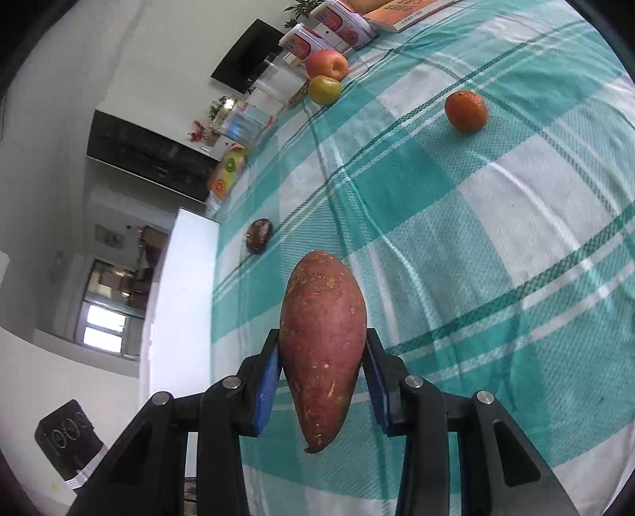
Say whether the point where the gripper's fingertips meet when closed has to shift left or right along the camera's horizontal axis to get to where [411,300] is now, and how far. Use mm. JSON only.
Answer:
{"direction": "right", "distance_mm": 52}

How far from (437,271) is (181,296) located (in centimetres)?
37.5

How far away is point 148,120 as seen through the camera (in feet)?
6.599

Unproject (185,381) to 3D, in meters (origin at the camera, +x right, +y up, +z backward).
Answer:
(-0.197, -0.157, -0.289)

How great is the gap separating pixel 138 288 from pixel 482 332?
505.8 cm

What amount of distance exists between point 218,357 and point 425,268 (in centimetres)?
30.5

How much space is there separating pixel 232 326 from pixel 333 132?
27.9cm

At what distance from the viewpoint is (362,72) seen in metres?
0.267

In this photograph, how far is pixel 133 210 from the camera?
3261mm

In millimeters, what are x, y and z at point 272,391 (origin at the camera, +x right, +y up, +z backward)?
(-18, -45, -83)

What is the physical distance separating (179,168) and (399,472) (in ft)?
11.914

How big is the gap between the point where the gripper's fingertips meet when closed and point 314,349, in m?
0.038

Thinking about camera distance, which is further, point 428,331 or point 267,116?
point 267,116

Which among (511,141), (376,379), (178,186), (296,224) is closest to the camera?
(376,379)

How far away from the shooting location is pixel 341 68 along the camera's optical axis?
28.4 cm

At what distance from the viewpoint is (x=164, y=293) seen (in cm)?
33.3

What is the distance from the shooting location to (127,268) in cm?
394.3

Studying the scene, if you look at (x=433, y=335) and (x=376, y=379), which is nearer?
(x=376, y=379)

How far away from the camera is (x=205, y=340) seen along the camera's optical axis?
350mm

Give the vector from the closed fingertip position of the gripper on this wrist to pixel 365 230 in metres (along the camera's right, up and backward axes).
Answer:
(0.032, 0.068, -0.052)

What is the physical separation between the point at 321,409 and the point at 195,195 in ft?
12.327

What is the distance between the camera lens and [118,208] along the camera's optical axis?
3033 millimetres

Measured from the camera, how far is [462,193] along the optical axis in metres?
0.128

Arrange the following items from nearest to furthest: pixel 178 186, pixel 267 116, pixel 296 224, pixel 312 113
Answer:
1. pixel 296 224
2. pixel 312 113
3. pixel 267 116
4. pixel 178 186

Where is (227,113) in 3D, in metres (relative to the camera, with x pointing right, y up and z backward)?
(-0.191, 0.323, -0.391)

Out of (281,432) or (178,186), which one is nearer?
(281,432)

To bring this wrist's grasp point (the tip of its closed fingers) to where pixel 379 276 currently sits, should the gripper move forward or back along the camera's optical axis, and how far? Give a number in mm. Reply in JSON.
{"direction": "forward", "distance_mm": 30}
